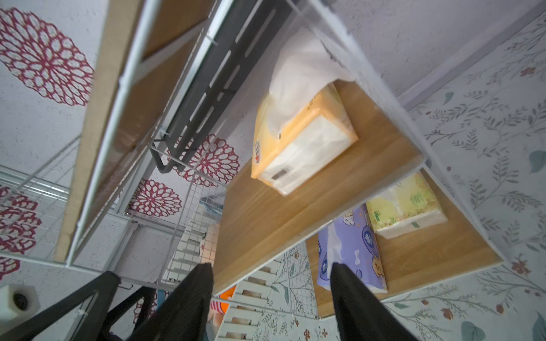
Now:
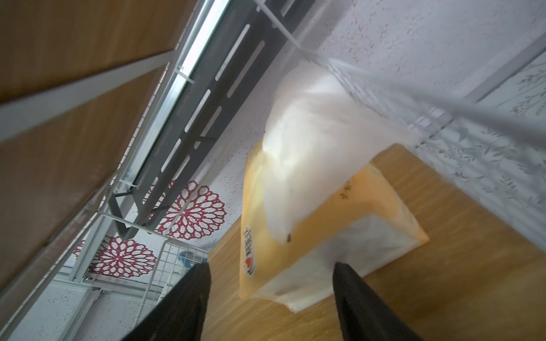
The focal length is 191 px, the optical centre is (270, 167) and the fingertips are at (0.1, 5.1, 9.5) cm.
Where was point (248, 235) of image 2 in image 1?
[257, 144]
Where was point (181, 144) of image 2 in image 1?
[206, 97]
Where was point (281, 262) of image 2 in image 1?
[276, 150]
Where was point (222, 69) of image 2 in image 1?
[241, 33]
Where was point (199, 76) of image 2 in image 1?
[221, 38]
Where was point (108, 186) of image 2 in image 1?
[153, 129]
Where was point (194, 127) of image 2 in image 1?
[217, 83]
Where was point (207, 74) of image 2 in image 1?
[228, 37]
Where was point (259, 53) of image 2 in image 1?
[271, 19]
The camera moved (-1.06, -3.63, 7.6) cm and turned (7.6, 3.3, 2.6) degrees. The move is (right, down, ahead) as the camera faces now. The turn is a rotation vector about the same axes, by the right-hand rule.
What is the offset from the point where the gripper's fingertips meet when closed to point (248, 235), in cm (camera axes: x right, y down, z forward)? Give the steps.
Same point in image 1: (257, 144)
Lens distortion: small, but non-square pixels can throw off triangulation
Estimated depth ≈ 13.6 cm
Right of the camera ≈ -1.6 cm
Down from the camera ≈ 4.6 cm
From the fingertips = (right, down, depth) − fingertips = (-1.6, 4.6, 13.6) − (0.1, 5.1, 9.5) = (-1.7, -0.5, 4.1) cm
Is that point where the fingertips would close? no
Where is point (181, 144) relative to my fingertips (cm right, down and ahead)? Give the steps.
Same point in image 1: (206, 97)
Lens distortion: small, but non-square pixels can throw off triangulation
Estimated depth ≈ 29.4 cm
Right of the camera ≈ -13.7 cm
Down from the camera ≈ -3.3 cm
From the fingertips = (right, down, depth) − fingertips = (-13.7, -3.3, 29.4) − (0.1, 5.1, 9.5) = (-13.8, -8.4, 19.9) cm
Is that point where the fingertips would close? no
